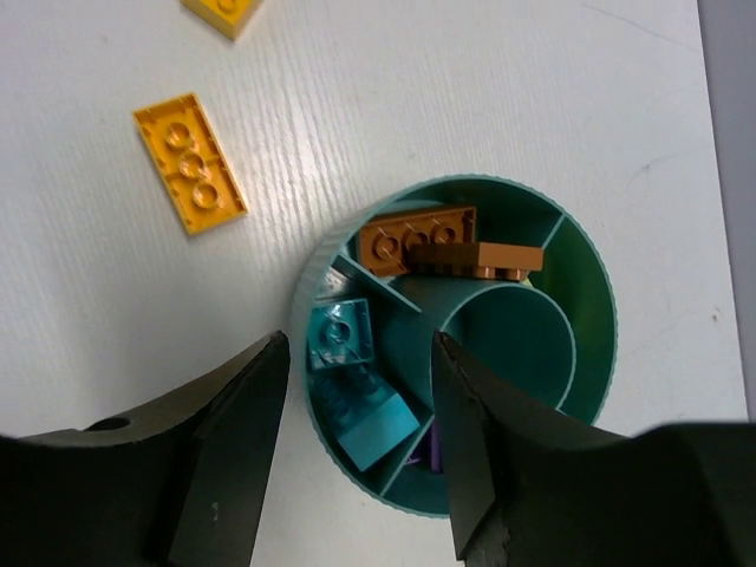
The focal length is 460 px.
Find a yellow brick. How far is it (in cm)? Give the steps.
Location: (174, 129)
Endpoints: (163, 103), (218, 223)
Span in the image = sqrt((218 - 163)**2 + (223 - 103)**2) = 132 px
Physical span ~ 6.3 cm
Depth = focal length * physical span / span in the image = 460 * 6.3 / 132 = 22.0 cm
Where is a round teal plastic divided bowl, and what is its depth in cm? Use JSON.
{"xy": [363, 327], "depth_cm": 23.0}
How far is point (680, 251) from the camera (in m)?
0.346
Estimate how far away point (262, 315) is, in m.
0.265
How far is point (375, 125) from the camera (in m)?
0.275
